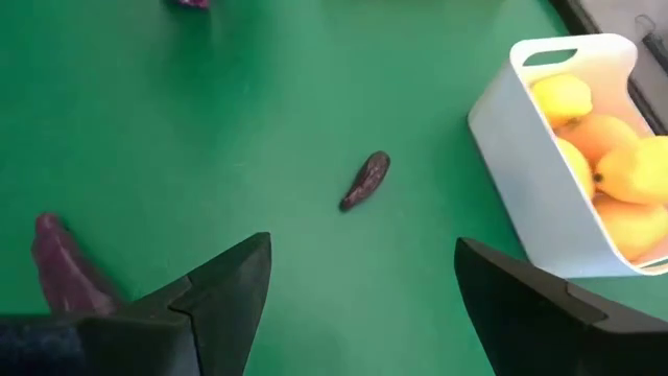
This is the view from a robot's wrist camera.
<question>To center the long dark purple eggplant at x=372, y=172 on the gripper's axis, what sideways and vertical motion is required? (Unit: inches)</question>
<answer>Move the gripper 0.7 in to the right and 1.1 in down.</answer>
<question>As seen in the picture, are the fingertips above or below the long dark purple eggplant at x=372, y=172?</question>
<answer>The fingertips appear below the long dark purple eggplant at x=372, y=172 in the picture.</answer>
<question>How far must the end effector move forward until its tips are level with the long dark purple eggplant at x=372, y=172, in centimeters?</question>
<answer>16.6 cm along the approach axis.</answer>
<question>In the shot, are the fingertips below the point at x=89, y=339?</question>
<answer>No.</answer>
